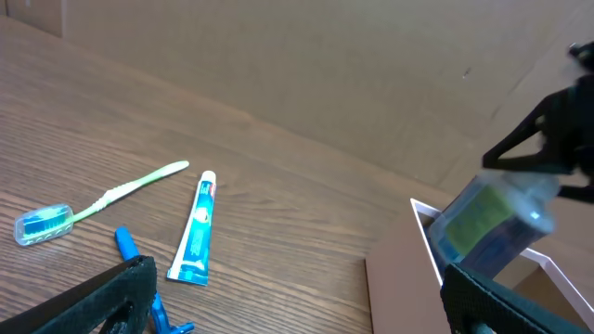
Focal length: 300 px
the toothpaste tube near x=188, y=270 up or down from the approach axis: down
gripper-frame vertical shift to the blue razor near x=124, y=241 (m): 0.095 down
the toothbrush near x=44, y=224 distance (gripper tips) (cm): 24.2
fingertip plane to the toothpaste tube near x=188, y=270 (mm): 122
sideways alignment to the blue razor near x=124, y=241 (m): 0.145 left
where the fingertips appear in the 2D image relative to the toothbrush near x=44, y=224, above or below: below
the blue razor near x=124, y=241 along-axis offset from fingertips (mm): 128
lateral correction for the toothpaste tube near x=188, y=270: left
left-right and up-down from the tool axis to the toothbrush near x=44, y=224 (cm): 19.8 left, 7.0 down
